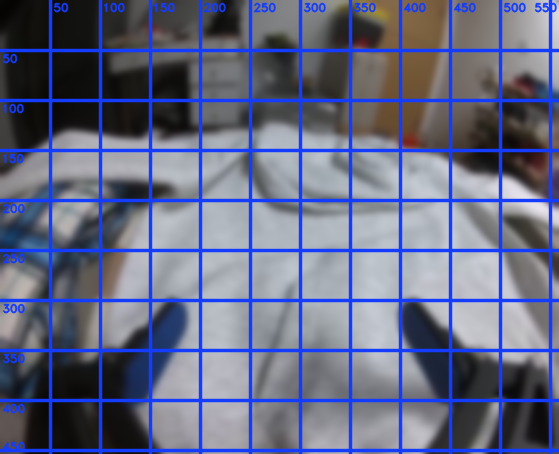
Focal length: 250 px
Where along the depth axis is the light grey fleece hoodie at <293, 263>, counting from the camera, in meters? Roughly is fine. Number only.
0.21
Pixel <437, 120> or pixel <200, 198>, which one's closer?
pixel <200, 198>
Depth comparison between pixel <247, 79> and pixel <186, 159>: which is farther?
pixel <247, 79>
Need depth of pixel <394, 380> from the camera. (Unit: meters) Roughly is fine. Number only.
0.13
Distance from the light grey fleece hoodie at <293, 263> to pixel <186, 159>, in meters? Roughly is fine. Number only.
0.23
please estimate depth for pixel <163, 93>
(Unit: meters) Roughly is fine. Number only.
1.49
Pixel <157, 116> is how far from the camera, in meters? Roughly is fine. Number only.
1.48
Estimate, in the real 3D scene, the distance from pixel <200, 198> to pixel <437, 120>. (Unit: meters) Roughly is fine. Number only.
2.47
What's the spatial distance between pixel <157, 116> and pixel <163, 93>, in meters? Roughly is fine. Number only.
0.19
